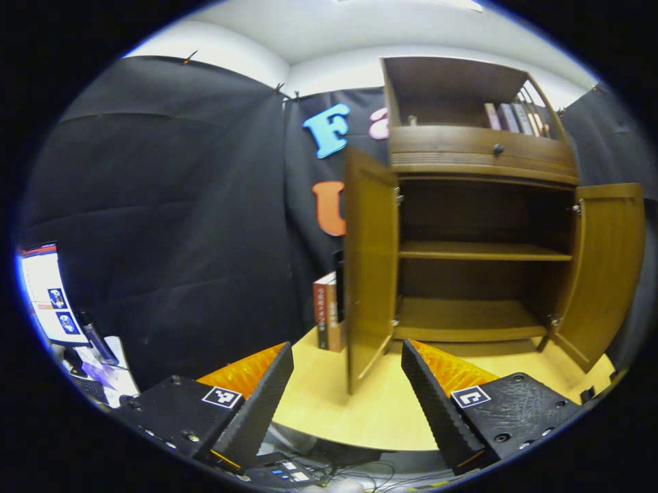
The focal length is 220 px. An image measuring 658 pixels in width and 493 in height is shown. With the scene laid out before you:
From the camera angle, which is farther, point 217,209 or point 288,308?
point 288,308

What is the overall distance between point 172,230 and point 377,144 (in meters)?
0.95

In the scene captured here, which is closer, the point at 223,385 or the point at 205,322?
the point at 223,385

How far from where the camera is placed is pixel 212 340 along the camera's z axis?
0.73 metres

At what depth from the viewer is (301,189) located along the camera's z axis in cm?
103.8

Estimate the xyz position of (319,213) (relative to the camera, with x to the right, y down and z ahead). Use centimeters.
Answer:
(-5.0, -17.8, 104.8)

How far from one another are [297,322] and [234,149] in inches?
39.80

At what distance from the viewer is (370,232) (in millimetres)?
357

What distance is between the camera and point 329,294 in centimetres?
59.0

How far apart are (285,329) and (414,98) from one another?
138.6 cm

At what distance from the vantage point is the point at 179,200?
2.109 ft

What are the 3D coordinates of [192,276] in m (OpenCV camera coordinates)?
(-0.512, 0.124, 0.695)

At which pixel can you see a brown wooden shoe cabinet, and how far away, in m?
[478,155], 0.382 m

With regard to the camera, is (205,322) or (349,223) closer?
(349,223)

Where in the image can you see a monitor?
(48, 294)

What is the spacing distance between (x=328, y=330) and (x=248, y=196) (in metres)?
0.68

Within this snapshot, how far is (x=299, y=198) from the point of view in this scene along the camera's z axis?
41.06 inches

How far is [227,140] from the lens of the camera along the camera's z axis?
752 millimetres

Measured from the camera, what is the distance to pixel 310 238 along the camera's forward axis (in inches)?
42.04
